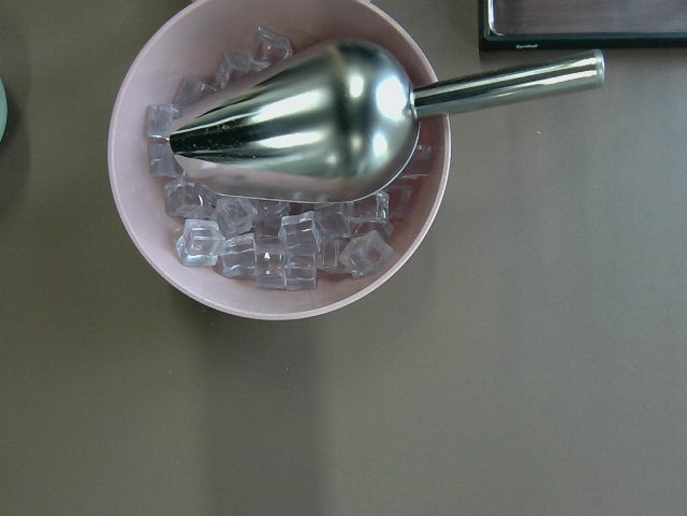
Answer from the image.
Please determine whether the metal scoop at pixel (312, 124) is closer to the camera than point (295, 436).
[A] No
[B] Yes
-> [B]
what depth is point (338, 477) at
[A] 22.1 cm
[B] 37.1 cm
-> [B]
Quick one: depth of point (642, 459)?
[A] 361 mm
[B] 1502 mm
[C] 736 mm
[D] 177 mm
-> [A]
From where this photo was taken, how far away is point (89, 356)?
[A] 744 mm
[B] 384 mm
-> [B]
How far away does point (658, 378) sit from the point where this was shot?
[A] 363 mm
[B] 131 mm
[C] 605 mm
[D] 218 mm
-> [A]
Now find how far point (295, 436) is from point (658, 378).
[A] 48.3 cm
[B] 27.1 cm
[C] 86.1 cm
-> [B]
